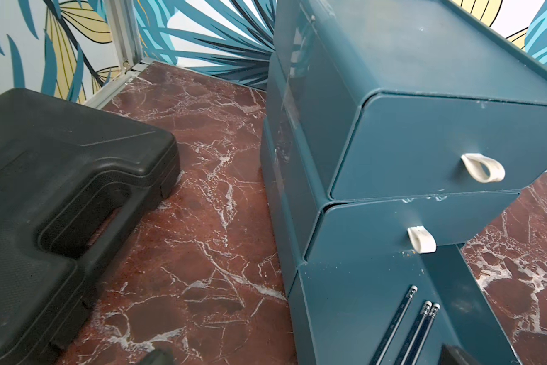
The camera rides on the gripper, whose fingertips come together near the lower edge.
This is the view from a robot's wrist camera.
Operator: lateral delta fingertips to the black plastic case at [36, 182]
Robot: Left: 9.2 inches.
Operator: gripper pushed 3 inches where it points... still short of the black plastic case at [36, 182]? True or false?
Robot: True.
